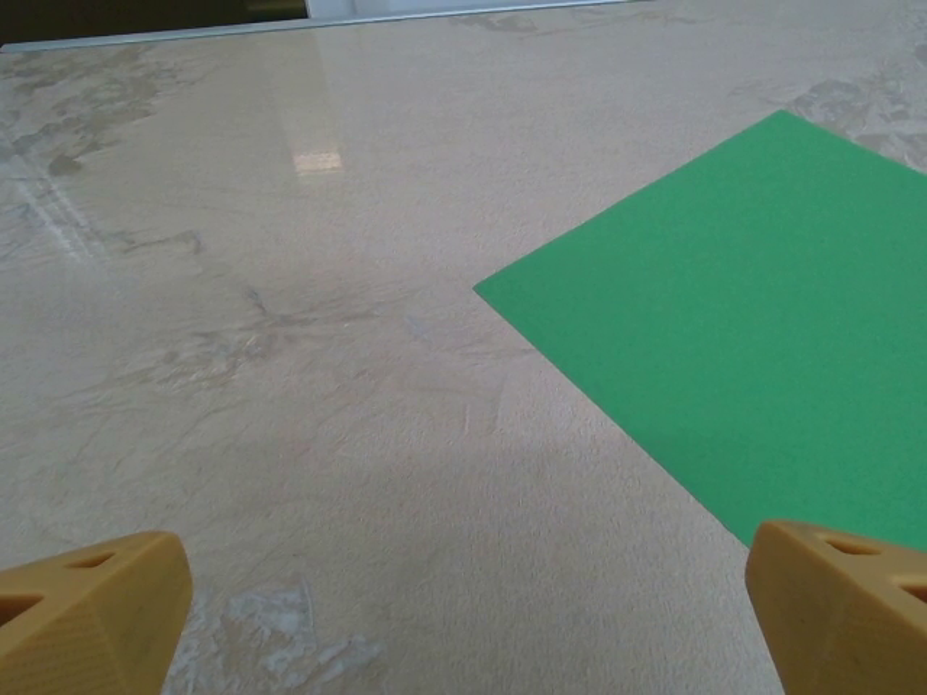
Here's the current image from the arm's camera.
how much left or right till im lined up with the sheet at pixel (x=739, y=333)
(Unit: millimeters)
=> 97mm right, roughly.
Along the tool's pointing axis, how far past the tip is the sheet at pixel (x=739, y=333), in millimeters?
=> Around 110mm to go.
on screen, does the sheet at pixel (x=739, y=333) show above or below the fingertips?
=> The sheet at pixel (x=739, y=333) appears above the fingertips in the image.
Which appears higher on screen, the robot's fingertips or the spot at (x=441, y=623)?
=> The robot's fingertips are higher in the shot.
